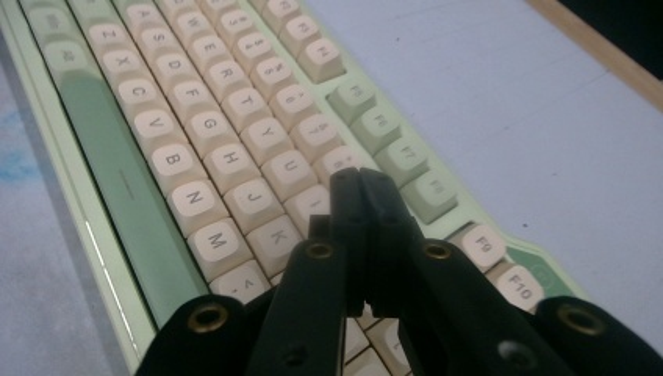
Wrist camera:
* **the surface at (311, 97) distance to camera:** 152 mm
* **distance from camera to the surface at (374, 257):** 79 mm
* **range to the surface at (609, 210):** 207 mm
* **estimated depth of the surface at (537, 259):** 139 mm
* **the surface at (53, 91) depth from viewpoint:** 142 mm
* **spatial distance the surface at (374, 257) to the surface at (53, 91):** 153 mm
